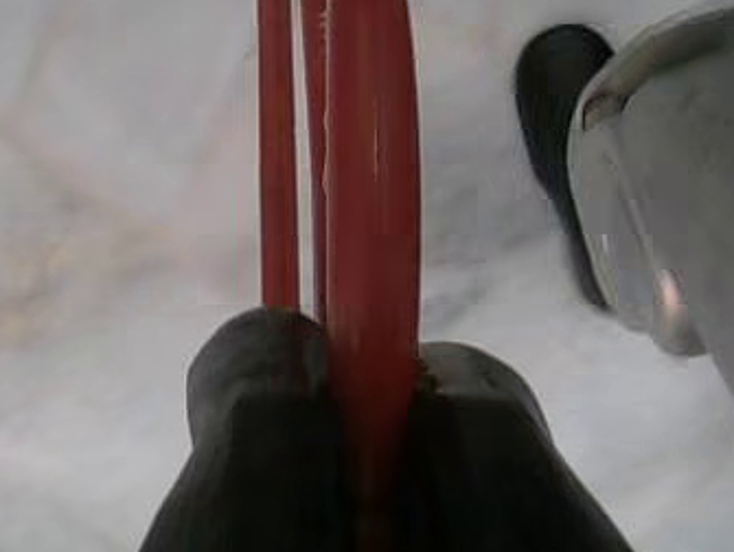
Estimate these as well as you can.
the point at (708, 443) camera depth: 65.3 centimetres.
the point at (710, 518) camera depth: 66.2 centimetres.
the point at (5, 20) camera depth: 62.0 centimetres.
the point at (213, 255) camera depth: 64.5 centimetres.
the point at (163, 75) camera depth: 62.3 centimetres.
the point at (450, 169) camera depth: 62.9 centimetres.
